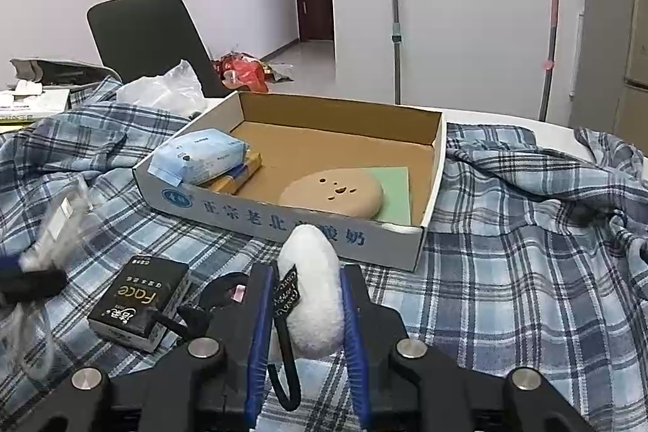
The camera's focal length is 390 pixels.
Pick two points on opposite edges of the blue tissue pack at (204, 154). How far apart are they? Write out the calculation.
Physical size ≈ 8.6 cm
Edge pixels: (149, 173), (243, 142)
Size in pixels = sqrt((243 - 149)^2 + (173 - 142)^2) = 99 px
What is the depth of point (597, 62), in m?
0.883
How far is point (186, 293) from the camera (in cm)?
23.8
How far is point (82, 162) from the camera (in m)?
0.373
